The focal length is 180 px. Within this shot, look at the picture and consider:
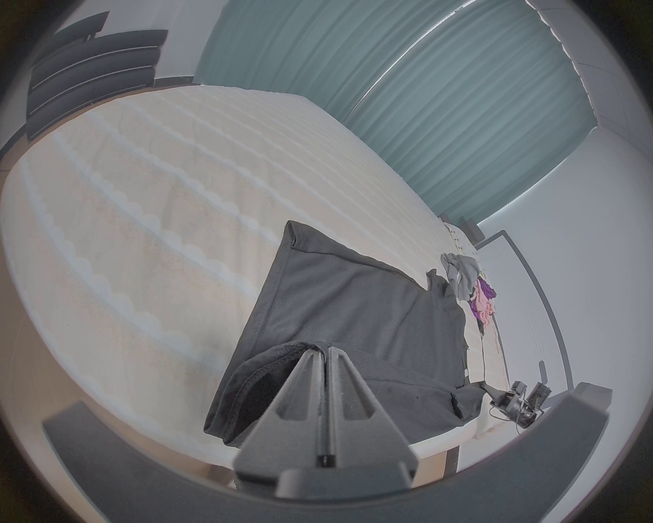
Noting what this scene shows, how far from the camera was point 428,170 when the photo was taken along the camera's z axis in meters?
1.390

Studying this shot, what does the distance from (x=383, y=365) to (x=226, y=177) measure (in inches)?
13.24

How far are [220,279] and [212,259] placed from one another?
0.023 meters

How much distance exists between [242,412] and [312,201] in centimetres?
30.9

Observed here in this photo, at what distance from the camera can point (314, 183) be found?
1.142 ft

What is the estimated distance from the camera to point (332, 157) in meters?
0.501

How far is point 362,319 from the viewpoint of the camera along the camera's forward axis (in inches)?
9.13

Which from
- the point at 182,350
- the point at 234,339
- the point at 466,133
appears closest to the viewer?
the point at 182,350

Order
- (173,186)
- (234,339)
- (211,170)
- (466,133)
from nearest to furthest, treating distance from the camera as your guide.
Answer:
1. (234,339)
2. (173,186)
3. (211,170)
4. (466,133)

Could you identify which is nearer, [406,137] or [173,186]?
[173,186]

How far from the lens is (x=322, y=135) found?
23.38 inches

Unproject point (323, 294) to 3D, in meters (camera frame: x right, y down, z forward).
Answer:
(-0.002, 0.040, 0.216)

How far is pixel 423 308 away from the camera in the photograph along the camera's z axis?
1.143 ft

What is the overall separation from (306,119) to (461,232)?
1.429 m

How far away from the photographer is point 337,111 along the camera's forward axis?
1215 mm

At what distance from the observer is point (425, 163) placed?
135.3cm

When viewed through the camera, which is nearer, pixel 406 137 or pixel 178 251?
pixel 178 251

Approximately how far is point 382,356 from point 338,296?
0.349 feet

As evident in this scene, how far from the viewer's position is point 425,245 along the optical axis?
0.617 meters

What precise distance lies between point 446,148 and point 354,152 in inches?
46.38

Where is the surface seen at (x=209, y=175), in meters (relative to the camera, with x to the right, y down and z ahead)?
(-0.159, -0.118, 0.200)

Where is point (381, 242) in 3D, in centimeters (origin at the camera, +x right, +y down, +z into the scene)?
(12.9, -4.4, 39.4)
